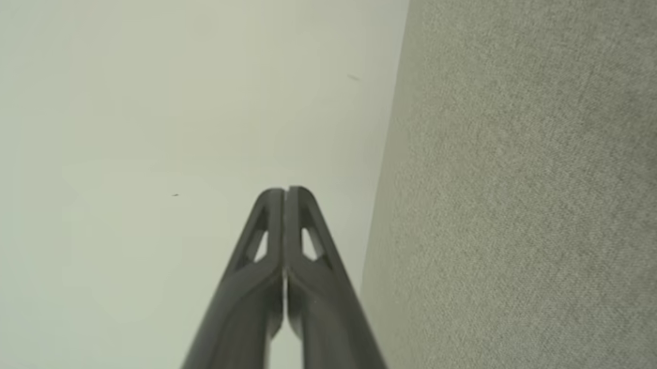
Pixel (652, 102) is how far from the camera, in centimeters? about 15.3 centimeters
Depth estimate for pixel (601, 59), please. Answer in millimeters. about 174 millimeters
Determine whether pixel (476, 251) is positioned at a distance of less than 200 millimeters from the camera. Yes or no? no
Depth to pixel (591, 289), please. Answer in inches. about 6.9 inches
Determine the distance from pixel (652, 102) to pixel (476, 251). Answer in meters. about 0.124 meters
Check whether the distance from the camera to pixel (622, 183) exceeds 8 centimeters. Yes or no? yes
